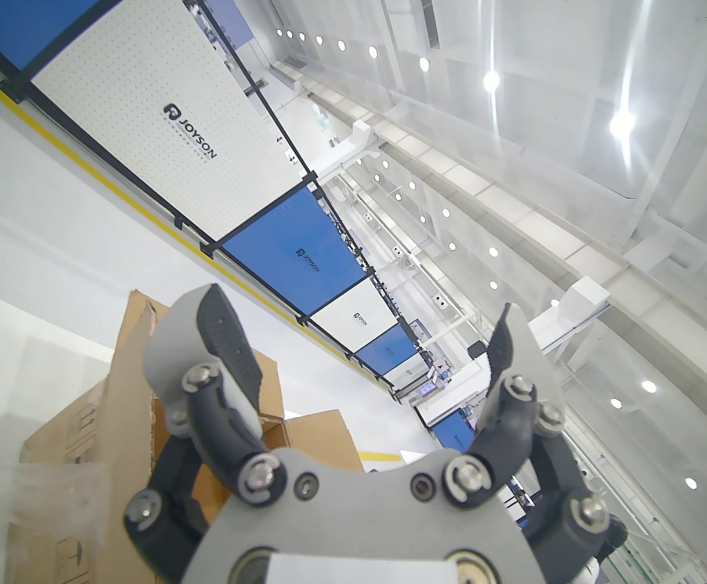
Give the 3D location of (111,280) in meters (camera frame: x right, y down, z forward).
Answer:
(-1.222, -0.057, 1.395)

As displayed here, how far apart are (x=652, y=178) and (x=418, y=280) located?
524.1 cm

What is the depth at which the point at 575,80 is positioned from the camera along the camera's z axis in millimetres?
3799

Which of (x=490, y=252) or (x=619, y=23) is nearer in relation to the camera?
(x=619, y=23)

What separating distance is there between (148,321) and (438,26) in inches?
277.97

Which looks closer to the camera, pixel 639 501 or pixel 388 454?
pixel 388 454

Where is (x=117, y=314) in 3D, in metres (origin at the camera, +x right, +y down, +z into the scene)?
(-1.125, 0.106, 1.317)

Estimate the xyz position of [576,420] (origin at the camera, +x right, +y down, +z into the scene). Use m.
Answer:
(5.556, 3.218, 6.429)

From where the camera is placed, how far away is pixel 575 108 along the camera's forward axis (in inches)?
160.06

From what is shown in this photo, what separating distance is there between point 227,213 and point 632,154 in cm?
576.4

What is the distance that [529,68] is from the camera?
13.873 ft

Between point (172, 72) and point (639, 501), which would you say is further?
point (639, 501)

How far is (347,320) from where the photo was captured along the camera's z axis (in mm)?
4028

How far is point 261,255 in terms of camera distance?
108.04 inches

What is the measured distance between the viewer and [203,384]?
0.078 m

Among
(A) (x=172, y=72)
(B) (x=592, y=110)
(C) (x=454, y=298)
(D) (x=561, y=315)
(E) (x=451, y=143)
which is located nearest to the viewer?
(A) (x=172, y=72)

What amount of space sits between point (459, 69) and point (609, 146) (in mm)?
3171

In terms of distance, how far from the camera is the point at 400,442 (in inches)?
170.88

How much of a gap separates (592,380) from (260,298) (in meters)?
7.776

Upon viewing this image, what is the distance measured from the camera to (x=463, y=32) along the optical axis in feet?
15.019

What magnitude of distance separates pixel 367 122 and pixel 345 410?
7.627 meters

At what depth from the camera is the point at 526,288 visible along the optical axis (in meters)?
6.374

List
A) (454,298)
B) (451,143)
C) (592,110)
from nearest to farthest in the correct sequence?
(592,110), (451,143), (454,298)
